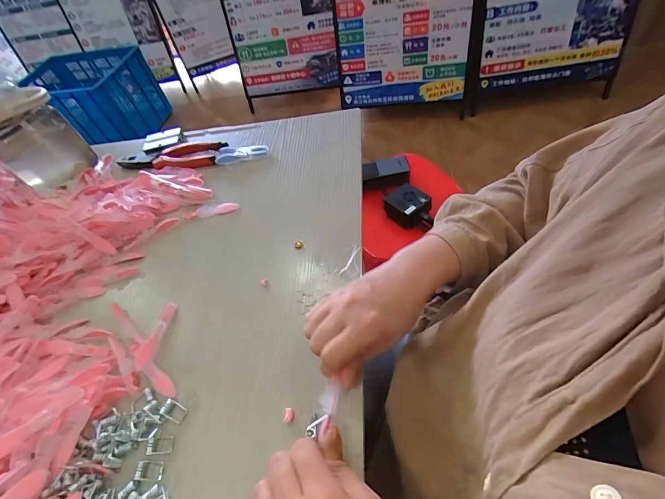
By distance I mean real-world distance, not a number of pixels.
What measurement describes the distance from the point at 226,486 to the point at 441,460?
7.01 inches

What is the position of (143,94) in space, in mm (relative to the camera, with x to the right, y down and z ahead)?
(-1142, -936, 2015)

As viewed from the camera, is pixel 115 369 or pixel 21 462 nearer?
pixel 21 462

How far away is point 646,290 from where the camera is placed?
0.167 meters

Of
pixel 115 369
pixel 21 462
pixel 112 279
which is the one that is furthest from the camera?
pixel 112 279

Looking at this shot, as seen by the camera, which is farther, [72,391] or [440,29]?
[440,29]

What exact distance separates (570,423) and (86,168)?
27.95 inches

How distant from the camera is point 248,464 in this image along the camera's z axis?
0.903 ft

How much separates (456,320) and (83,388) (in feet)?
1.131

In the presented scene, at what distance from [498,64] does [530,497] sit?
1.944m

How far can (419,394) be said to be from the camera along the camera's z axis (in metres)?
0.316

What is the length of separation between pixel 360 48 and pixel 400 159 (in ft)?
4.364

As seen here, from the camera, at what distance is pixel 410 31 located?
1.678 meters

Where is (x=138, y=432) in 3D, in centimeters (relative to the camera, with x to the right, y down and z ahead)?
(-17.3, 16.3, 29.8)

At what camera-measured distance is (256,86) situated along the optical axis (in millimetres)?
2105

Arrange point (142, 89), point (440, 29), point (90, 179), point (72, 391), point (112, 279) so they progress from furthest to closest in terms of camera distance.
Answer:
point (142, 89) > point (440, 29) > point (90, 179) > point (112, 279) > point (72, 391)

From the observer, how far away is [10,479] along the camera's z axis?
260mm

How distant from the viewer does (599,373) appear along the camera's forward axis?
6.66 inches

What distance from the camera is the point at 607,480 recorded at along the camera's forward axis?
153mm

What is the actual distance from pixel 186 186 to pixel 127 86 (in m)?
1.955

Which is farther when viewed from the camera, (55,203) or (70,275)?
(55,203)

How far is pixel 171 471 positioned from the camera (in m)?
0.278

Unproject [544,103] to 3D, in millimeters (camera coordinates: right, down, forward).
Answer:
(1137, -783, 1812)
